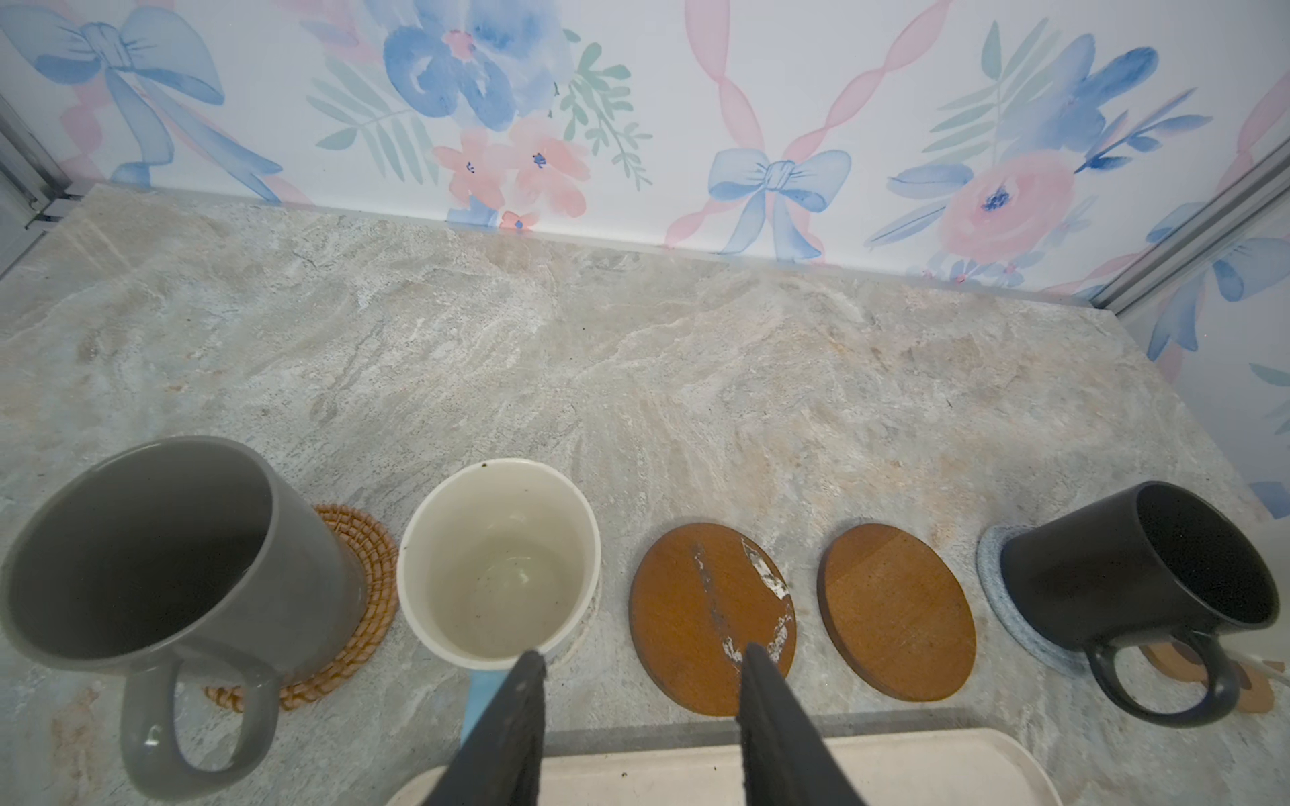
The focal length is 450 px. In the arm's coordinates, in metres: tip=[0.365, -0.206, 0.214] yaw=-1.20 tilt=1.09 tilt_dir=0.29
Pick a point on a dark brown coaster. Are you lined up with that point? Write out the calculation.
Dark brown coaster: at (709, 602)
Spot straight below the gripper: (572, 728)
Gap right in the picture: about 0.082 m
Gap up in the picture: about 0.062 m
Picture right, in the arm's axes = (cos(yaw), sin(yaw)) = (cos(-1.20), sin(-1.20)) = (0.362, -0.932)
Picture up, in the arm's axes = (-sin(yaw), cos(yaw)) = (0.932, 0.362)
Move = gap right * picture right + gap up * picture up = 0.082 * (0.362, -0.932) + 0.062 * (0.932, 0.362) = (0.087, -0.054) m
Target = tip + move = (0.365, -0.206) + (0.087, -0.054) = (0.452, -0.260) m
Length of the move = sqrt(0.087^2 + (-0.054)^2) = 0.102 m
Lined up (within 0.02 m)? 0.102 >= 0.02, so no
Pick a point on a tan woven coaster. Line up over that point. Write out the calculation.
Tan woven coaster: at (356, 527)
Spot straight below the gripper: (572, 728)
Gap right in the picture: about -0.145 m
Gap up in the picture: about 0.101 m
Picture right, in the arm's axes = (cos(yaw), sin(yaw)) = (cos(-1.20), sin(-1.20)) = (0.362, -0.932)
Picture up, in the arm's axes = (-sin(yaw), cos(yaw)) = (0.932, 0.362)
Move = gap right * picture right + gap up * picture up = -0.145 * (0.362, -0.932) + 0.101 * (0.932, 0.362) = (0.042, 0.172) m
Target = tip + move = (0.365, -0.206) + (0.042, 0.172) = (0.407, -0.034) m
Length of the move = sqrt(0.042^2 + 0.172^2) = 0.177 m
Already lined up (within 0.02 m)? 0.177 >= 0.02, so no
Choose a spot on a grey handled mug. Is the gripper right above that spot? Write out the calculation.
Grey handled mug: at (177, 566)
Spot straight below the gripper: (572, 728)
Gap right in the picture: about -0.198 m
Gap up in the picture: about 0.059 m
Picture right, in the arm's axes = (cos(yaw), sin(yaw)) = (cos(-1.20), sin(-1.20)) = (0.362, -0.932)
Picture up, in the arm's axes = (-sin(yaw), cos(yaw)) = (0.932, 0.362)
Move = gap right * picture right + gap up * picture up = -0.198 * (0.362, -0.932) + 0.059 * (0.932, 0.362) = (-0.017, 0.206) m
Target = tip + move = (0.365, -0.206) + (-0.017, 0.206) = (0.348, 0.000) m
Length of the move = sqrt((-0.017)^2 + 0.206^2) = 0.207 m
Lined up (within 0.02 m)? 0.207 >= 0.02, so no
